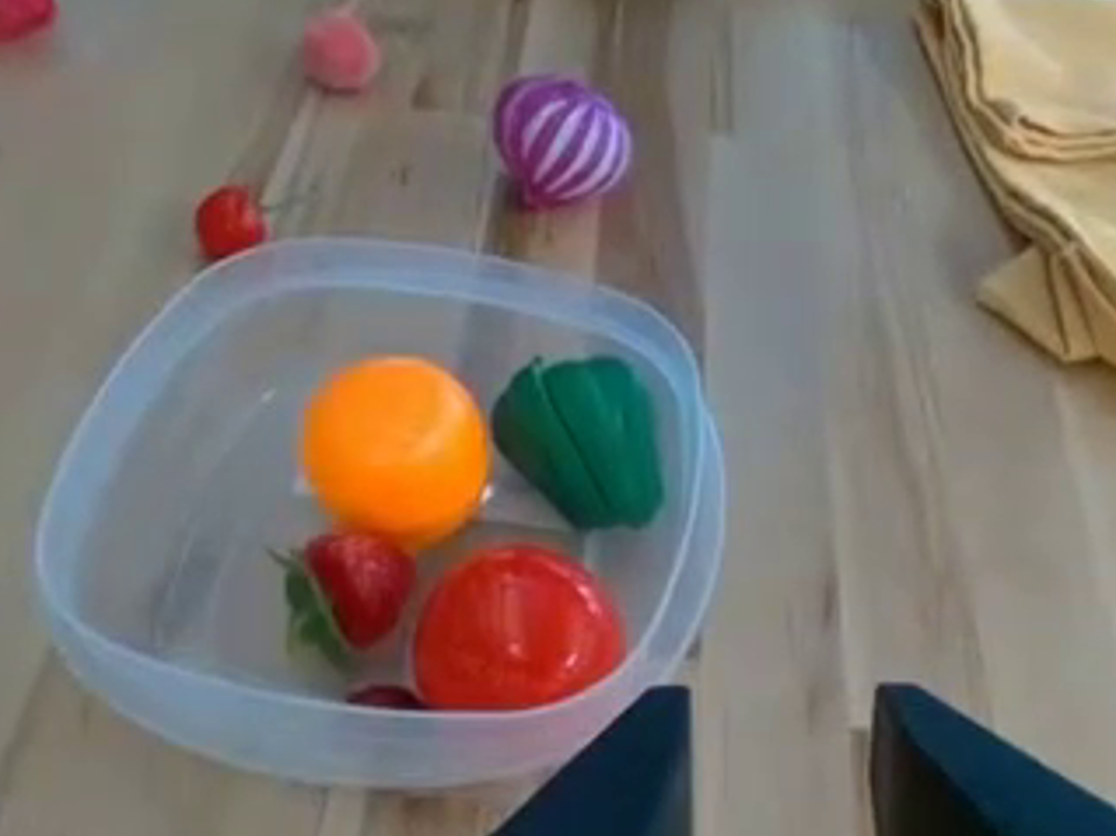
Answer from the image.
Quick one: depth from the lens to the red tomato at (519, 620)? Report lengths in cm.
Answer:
28.7
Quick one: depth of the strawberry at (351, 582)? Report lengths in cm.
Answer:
30.3
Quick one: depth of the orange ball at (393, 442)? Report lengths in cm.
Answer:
30.6
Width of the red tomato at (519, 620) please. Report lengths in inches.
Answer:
2.1
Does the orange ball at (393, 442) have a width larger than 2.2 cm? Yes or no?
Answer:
Yes
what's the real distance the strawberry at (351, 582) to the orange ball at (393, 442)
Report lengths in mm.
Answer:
39
